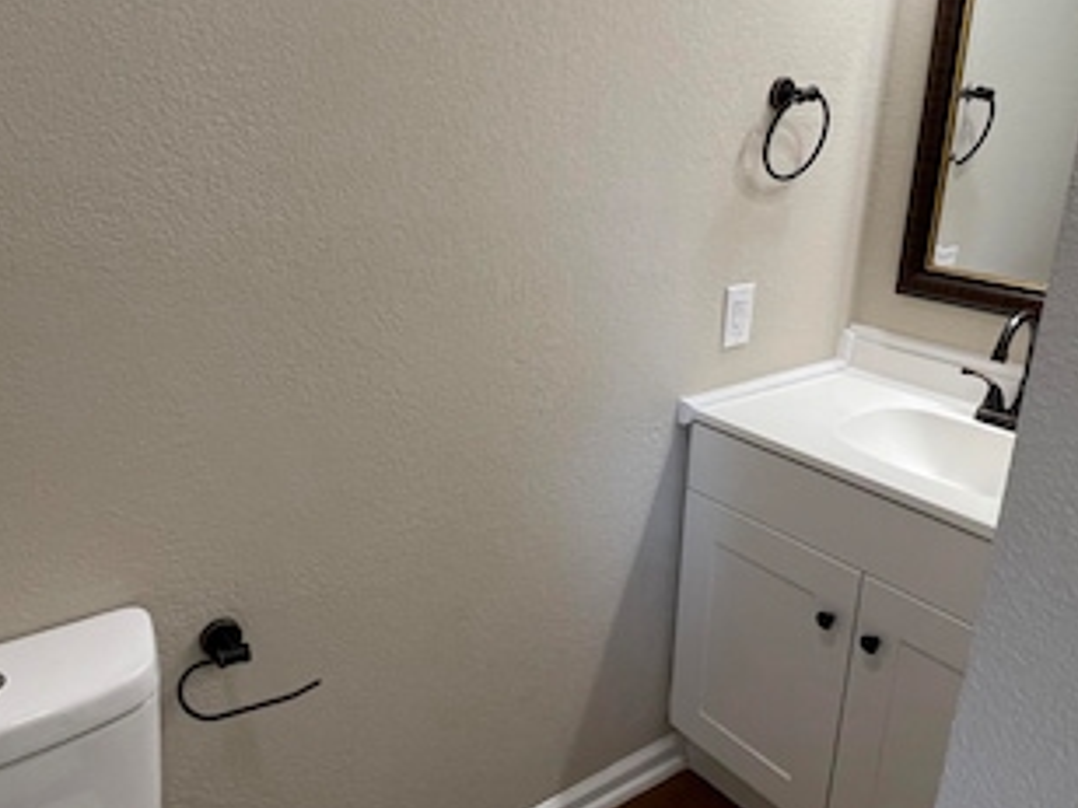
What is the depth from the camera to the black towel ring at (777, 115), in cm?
155.8
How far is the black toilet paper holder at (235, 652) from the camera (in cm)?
119.1
